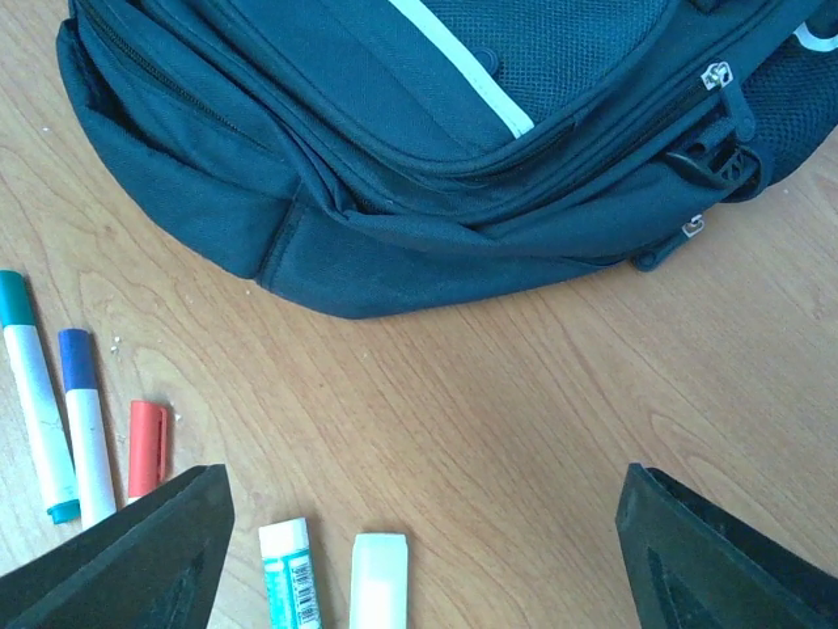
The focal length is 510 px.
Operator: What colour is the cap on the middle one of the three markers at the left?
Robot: Blue
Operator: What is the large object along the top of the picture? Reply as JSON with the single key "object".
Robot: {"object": "bag"}
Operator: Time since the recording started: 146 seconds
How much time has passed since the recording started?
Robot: 146 seconds
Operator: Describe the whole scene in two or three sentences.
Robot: A dark blue fabric bag with zips lies across the top of a wood-grain surface. Three markers are on the left, and a teal and white tube and a plain white object are near the bottom. Two dark gripper fingers reach in from the lower corners.
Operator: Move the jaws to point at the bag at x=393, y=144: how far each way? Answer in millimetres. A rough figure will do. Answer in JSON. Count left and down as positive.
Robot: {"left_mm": 15, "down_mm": -43}
